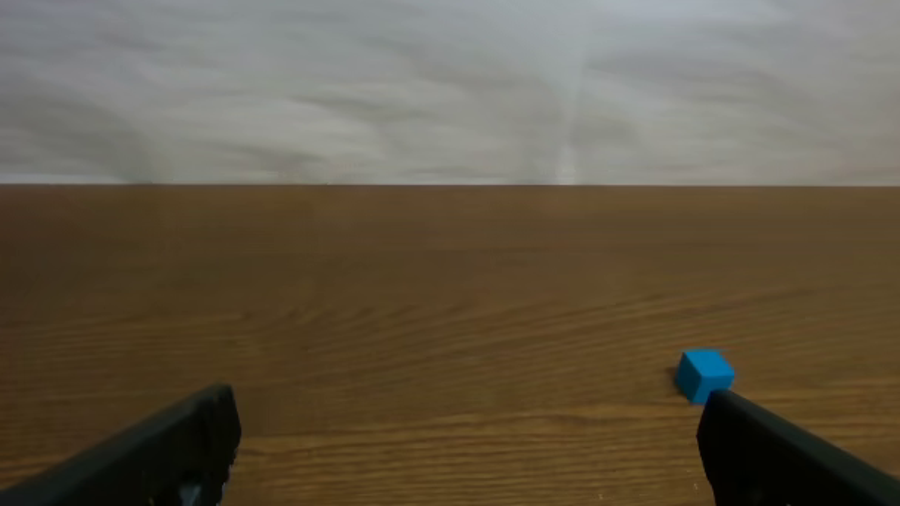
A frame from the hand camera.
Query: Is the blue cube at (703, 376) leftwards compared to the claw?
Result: nope
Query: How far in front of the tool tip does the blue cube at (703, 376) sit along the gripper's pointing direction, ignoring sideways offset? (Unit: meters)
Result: 0.192
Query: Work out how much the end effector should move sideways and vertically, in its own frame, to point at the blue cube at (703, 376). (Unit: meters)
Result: right: 0.154, then down: 0.157
